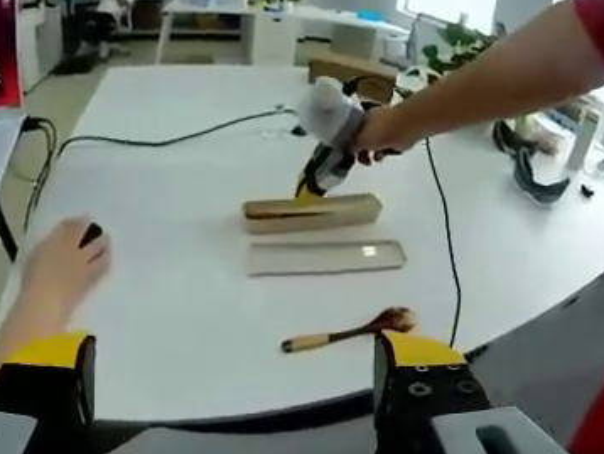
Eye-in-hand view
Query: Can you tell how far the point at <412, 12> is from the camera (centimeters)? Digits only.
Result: 371.7
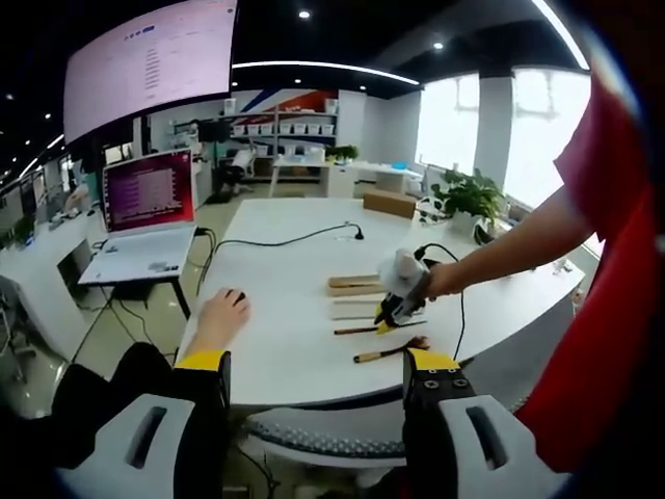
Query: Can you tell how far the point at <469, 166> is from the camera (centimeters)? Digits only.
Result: 270.0
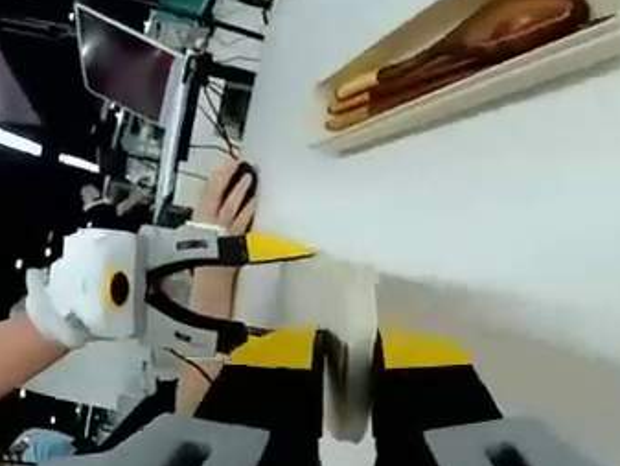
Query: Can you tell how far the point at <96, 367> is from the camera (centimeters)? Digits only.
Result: 271.1
